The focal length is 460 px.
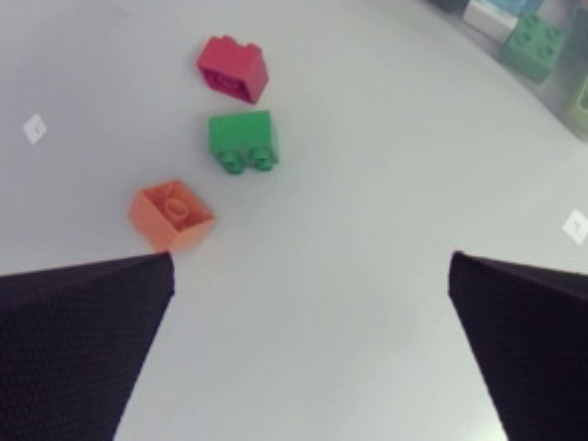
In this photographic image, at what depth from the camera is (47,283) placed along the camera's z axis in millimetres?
65

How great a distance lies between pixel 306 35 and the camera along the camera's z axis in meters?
0.262

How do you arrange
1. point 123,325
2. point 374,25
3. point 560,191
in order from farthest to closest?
point 374,25 → point 560,191 → point 123,325

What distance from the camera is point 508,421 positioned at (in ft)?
0.250

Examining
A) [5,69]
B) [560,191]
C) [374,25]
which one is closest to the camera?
[560,191]

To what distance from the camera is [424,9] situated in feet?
0.846

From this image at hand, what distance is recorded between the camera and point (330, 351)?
23.1 cm

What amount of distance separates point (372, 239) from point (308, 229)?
3.4 centimetres

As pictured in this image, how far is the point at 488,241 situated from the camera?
232mm

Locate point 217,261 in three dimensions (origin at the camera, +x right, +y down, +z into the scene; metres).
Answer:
(-0.041, 0.023, 0.244)

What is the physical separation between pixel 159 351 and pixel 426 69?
22.3 cm

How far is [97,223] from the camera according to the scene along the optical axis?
0.834 feet

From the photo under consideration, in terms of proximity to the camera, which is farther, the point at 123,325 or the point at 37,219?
the point at 37,219

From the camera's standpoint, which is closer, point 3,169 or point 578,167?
point 578,167

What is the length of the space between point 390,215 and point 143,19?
206 millimetres

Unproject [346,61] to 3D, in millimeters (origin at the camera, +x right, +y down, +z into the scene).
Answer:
(31, -94, 257)

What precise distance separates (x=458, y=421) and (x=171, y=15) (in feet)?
0.994

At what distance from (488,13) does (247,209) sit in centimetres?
17.1

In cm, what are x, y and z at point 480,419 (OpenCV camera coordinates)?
(9.7, 11.2, 21.6)

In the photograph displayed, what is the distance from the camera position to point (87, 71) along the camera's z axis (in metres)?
0.273

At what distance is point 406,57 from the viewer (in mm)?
253

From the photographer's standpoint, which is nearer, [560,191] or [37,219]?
[560,191]

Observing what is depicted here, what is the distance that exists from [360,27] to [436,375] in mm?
208
